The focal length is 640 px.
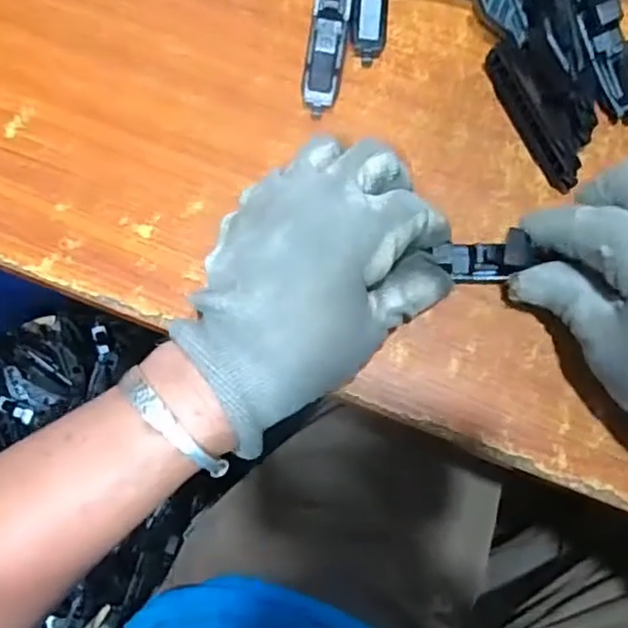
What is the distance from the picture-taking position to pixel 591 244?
26.6 centimetres

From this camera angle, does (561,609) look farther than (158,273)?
Yes

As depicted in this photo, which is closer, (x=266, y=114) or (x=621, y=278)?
(x=621, y=278)

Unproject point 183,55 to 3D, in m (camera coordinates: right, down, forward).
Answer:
(-0.071, -0.139, 0.357)

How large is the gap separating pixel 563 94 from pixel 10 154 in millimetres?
284

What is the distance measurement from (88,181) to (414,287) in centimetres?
17.8

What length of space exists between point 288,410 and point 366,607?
173 millimetres

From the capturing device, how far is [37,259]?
1.077 feet

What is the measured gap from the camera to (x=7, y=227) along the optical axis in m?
0.333

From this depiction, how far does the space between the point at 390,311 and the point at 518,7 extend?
0.170 meters

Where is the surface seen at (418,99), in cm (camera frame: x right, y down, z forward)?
(5.5, -11.2, 34.6)

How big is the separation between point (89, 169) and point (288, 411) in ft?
0.568

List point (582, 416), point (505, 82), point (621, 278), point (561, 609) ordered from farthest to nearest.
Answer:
point (561, 609), point (505, 82), point (582, 416), point (621, 278)

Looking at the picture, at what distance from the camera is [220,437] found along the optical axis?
264 mm

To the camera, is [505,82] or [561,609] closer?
[505,82]

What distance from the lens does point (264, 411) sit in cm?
26.5

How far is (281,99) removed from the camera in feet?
1.146

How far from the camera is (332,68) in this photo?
1.088 feet

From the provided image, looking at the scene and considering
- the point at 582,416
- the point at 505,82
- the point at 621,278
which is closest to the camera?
the point at 621,278

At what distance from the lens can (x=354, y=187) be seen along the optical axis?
27.2 centimetres

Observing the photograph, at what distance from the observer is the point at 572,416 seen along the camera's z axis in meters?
0.308

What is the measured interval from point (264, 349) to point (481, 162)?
0.534 feet

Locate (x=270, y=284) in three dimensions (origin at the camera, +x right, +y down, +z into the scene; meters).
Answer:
(-0.018, -0.011, 0.260)
